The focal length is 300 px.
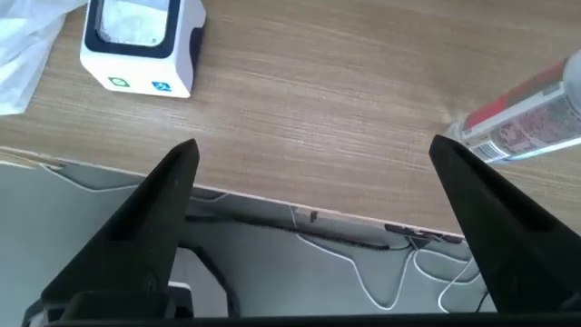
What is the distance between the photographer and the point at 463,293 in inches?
38.82

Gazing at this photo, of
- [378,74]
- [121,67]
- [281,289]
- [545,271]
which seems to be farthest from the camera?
[281,289]

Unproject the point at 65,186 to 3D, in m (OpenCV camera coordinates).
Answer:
(-0.765, 0.089, 1.003)

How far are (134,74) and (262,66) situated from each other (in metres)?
0.13

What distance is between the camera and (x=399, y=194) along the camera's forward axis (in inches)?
12.52

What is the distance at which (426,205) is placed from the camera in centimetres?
31.7

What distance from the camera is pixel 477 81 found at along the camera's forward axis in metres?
0.35

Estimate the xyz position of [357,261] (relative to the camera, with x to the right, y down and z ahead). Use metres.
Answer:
(0.227, 0.338, 0.998)

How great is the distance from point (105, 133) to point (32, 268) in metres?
0.97

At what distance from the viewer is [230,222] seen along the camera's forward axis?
1.00 metres

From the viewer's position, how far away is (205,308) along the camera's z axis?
0.79m

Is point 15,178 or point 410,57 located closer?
point 410,57

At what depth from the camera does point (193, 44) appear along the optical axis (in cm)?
31.0

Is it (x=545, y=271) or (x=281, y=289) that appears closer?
(x=545, y=271)

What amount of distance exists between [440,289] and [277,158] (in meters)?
0.95

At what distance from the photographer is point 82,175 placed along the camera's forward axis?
1.01 meters

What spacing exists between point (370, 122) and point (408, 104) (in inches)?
1.97
